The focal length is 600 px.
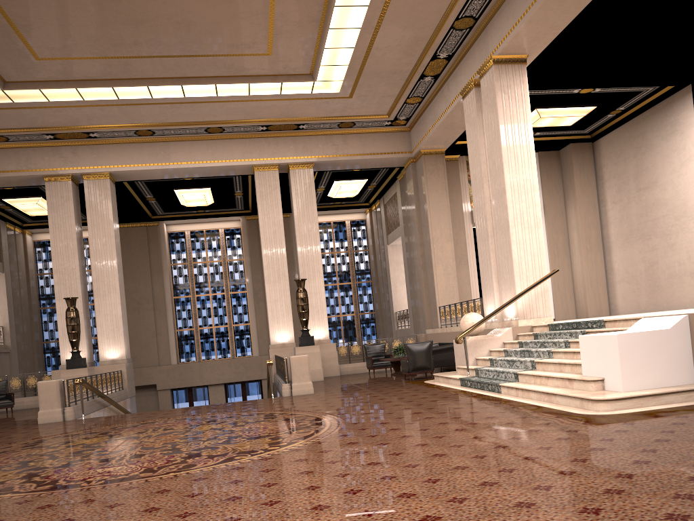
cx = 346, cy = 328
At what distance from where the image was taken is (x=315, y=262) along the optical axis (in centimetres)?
1770

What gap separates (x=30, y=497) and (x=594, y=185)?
17.9 m

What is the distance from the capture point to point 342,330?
2517 cm

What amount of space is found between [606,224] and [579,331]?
10196mm

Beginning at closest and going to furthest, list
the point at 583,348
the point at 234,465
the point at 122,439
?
the point at 234,465 → the point at 583,348 → the point at 122,439

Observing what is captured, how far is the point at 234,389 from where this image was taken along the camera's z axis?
78.6 ft

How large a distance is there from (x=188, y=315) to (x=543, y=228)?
13978 mm

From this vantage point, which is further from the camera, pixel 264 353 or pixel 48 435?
pixel 264 353

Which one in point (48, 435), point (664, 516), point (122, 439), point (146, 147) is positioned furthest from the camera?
point (146, 147)

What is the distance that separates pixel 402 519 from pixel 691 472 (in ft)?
6.31

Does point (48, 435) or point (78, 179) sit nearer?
point (48, 435)

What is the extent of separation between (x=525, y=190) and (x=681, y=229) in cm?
589

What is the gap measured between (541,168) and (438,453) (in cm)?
1598

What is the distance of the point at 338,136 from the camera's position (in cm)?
1774

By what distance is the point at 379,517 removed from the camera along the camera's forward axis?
3.50 m

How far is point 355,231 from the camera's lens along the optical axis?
2541cm

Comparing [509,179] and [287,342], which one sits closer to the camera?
[509,179]

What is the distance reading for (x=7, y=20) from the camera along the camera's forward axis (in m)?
10.9

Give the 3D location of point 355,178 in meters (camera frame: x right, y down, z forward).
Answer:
(0.29, -5.18, 20.49)

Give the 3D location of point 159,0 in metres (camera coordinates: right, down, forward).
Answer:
(-3.37, -5.91, 10.75)

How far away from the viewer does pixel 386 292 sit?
77.8 feet

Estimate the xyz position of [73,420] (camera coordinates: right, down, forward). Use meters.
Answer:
(-5.27, 1.76, 11.51)

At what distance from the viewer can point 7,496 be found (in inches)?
201
